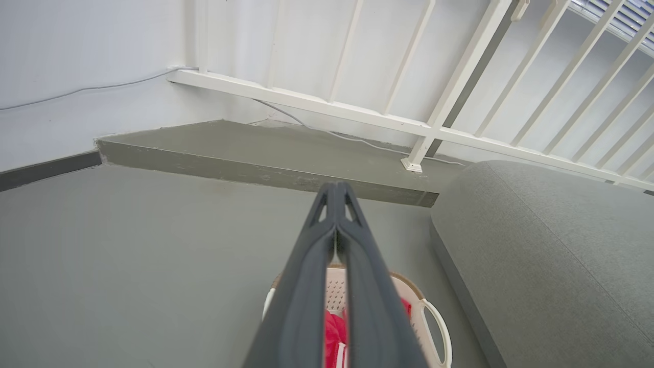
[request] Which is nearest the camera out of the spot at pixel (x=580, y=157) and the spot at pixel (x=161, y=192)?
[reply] the spot at pixel (x=161, y=192)
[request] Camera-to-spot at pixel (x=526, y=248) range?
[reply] 434 millimetres
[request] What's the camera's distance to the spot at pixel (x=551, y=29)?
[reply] 714 millimetres
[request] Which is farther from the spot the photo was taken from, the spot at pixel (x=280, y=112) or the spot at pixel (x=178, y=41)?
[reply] the spot at pixel (x=280, y=112)
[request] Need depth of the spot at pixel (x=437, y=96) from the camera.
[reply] 1041 millimetres
